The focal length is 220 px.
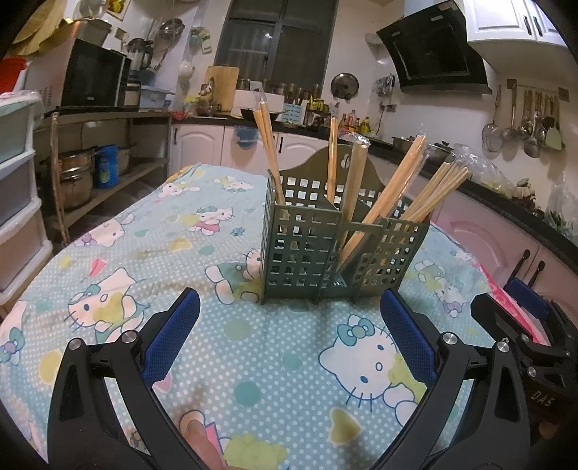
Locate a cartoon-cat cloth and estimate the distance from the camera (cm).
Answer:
(152, 260), 24.0 cm

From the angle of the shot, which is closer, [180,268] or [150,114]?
[180,268]

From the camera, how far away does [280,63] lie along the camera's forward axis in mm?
1847

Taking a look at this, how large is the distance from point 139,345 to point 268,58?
254.8cm

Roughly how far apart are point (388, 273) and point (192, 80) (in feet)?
7.673

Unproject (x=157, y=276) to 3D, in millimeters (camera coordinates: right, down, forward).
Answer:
(-148, 52, 218)

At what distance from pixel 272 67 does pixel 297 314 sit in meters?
2.426

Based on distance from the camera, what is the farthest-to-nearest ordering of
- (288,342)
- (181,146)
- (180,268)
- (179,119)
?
(181,146) > (179,119) > (180,268) > (288,342)

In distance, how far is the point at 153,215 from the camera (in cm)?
34.2

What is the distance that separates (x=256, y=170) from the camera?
5.529ft

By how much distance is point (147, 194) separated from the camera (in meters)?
1.168

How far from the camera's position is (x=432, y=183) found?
0.213m

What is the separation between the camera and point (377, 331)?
0.208 metres

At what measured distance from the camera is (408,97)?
143.1 centimetres

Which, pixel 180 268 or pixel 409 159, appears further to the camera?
pixel 180 268

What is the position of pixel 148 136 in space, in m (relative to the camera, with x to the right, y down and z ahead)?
(-1.087, -0.729, 1.374)

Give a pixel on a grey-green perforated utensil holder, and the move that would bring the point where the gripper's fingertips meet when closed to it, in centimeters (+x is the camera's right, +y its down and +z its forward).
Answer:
[303,250], offset (1.5, -1.7, 7.8)

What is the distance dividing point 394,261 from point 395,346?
3.99 inches

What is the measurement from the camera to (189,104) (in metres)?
1.719
